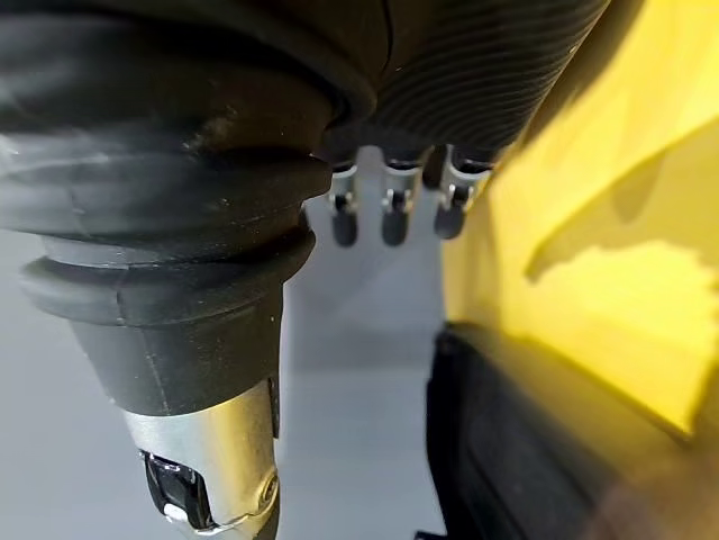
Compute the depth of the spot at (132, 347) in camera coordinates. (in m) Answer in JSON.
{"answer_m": 0.061}
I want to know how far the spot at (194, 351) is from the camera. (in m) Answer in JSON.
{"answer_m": 0.064}
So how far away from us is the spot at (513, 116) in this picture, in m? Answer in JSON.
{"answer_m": 0.090}
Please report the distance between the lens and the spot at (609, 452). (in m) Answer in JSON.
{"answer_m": 0.089}
